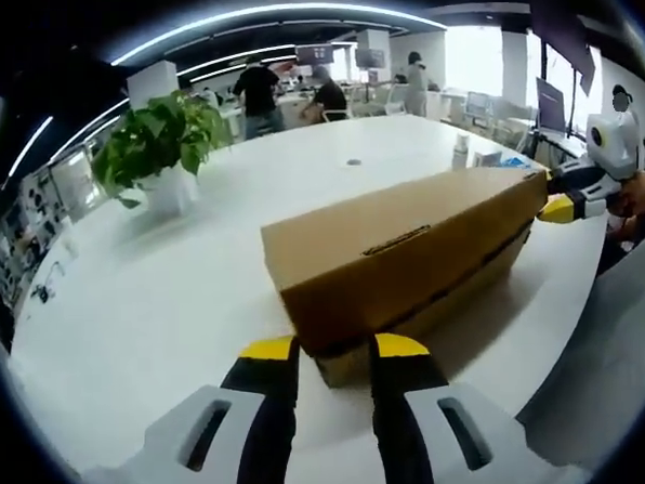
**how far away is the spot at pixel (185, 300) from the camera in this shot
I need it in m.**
about 0.28 meters

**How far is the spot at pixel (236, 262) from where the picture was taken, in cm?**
about 33 centimeters

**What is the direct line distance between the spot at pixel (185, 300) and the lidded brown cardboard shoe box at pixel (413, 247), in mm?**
about 313 millimeters

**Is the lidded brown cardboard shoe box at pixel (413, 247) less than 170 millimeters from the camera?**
yes

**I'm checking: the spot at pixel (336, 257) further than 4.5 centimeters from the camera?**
yes

